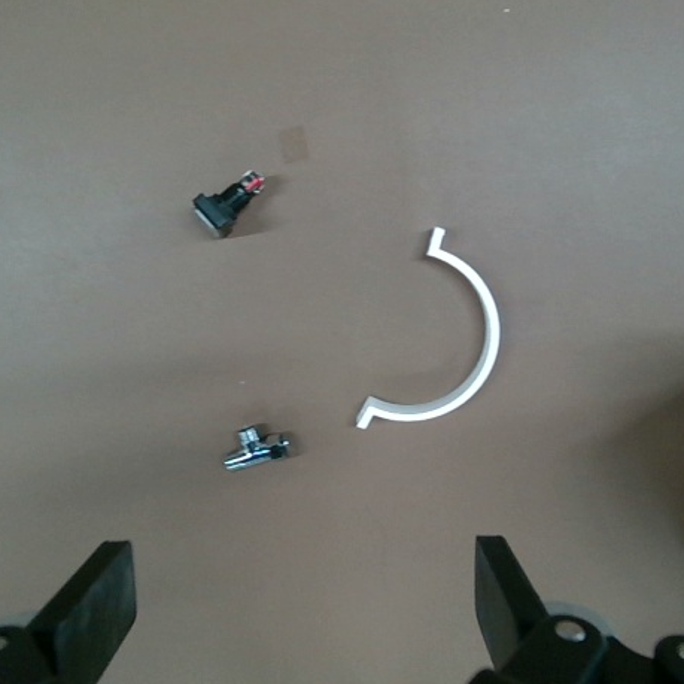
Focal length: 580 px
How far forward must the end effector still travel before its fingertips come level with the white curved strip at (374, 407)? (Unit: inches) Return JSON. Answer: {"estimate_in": 14.5}
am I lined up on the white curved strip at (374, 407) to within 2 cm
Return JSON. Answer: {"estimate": false}
